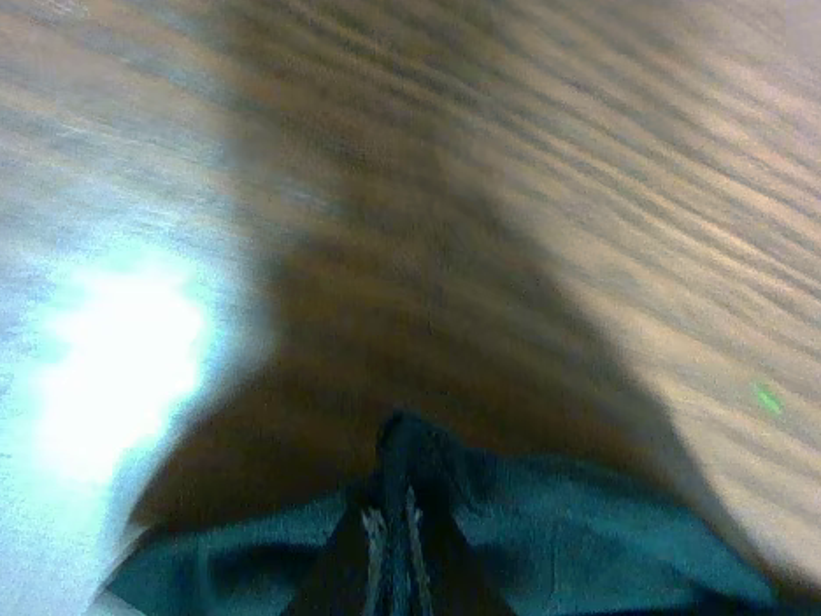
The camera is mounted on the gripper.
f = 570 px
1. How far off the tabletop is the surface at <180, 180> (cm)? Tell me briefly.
Relative to the tabletop, the height of the surface at <180, 180> is 0.0 centimeters.
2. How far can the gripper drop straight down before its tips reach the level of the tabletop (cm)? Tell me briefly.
The tool tip's height over the tabletop is 5.5 centimeters.
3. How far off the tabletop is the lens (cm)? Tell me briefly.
The camera is 13.2 centimeters above the tabletop.
